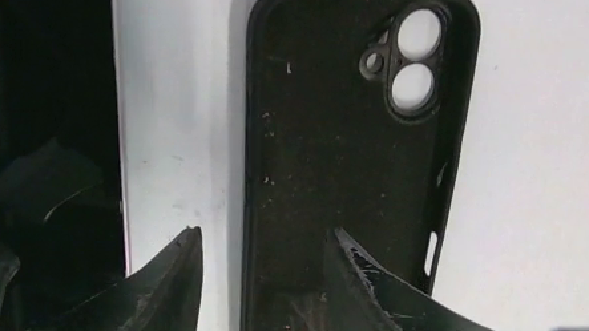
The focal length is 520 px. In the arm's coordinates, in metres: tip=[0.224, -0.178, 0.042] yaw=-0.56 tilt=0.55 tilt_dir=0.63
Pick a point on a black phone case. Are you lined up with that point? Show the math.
Black phone case: at (334, 160)
Spot straight below the gripper: (242, 197)
Gap right in the image ≈ 0.033 m
Gap up in the image ≈ 0.012 m
Image right, in the arm's axes = (cos(yaw), sin(yaw)) = (cos(-0.56), sin(-0.56)) = (0.847, -0.531)
Image up, in the arm's axes = (-sin(yaw), cos(yaw)) = (0.531, 0.847)
Move = gap right · image right + gap up · image up = 0.033 · (0.847, -0.531) + 0.012 · (0.531, 0.847) = (0.034, -0.007) m
Target = tip + move = (0.224, -0.178) + (0.034, -0.007) = (0.258, -0.185) m
Distance to move = √(0.034² + (-0.007)²) = 0.035 m
Lined up (within 0.02 m)? 0.035 ≥ 0.02, so no
